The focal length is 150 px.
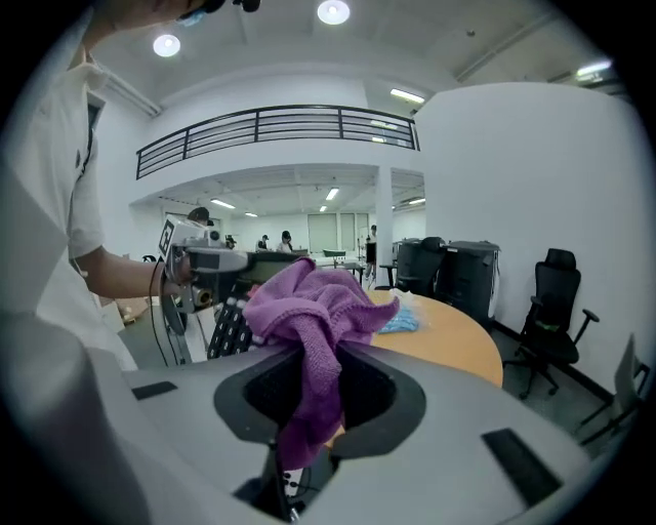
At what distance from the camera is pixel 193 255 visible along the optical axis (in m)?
0.169

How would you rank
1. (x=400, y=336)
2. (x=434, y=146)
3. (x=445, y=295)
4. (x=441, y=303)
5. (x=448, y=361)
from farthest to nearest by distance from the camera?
(x=434, y=146), (x=445, y=295), (x=441, y=303), (x=400, y=336), (x=448, y=361)

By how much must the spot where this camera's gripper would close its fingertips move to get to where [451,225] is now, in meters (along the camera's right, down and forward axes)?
(1.979, -0.675, 1.856)

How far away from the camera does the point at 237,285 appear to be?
203mm

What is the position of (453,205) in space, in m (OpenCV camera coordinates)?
(1.969, -0.908, 1.866)

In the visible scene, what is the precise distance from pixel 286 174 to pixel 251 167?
870 mm

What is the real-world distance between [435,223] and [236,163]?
3.556 metres

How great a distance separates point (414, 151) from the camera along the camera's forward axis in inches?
91.07

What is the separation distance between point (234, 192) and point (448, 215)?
461.9 centimetres

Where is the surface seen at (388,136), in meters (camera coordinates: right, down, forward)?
(1.278, -2.542, 2.409)

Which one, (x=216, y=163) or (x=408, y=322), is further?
(x=216, y=163)

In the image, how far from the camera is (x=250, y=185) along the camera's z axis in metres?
3.246

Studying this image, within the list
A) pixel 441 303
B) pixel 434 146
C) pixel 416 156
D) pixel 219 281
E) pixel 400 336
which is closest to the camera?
pixel 219 281

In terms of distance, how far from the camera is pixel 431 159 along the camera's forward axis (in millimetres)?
2099

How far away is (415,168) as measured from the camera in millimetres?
2397

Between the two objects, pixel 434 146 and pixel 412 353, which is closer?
pixel 412 353

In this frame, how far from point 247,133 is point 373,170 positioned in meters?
2.438

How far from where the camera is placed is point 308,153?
219.6 centimetres

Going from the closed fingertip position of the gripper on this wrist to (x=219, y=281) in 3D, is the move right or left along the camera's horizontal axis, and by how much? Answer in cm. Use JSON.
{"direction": "left", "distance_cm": 13.9}

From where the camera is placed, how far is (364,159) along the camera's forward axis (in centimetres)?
229.9

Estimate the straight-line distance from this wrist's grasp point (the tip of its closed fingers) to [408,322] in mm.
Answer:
662

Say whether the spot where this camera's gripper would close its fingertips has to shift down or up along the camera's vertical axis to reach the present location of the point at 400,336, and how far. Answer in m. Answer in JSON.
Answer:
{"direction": "down", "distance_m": 0.248}

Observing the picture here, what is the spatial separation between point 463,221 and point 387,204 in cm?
125.9

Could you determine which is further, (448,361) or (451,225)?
(451,225)

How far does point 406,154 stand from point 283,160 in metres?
2.232

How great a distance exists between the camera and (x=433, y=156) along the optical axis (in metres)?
2.035

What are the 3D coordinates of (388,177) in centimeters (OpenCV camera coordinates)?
(114.4, -154.8, 241.1)
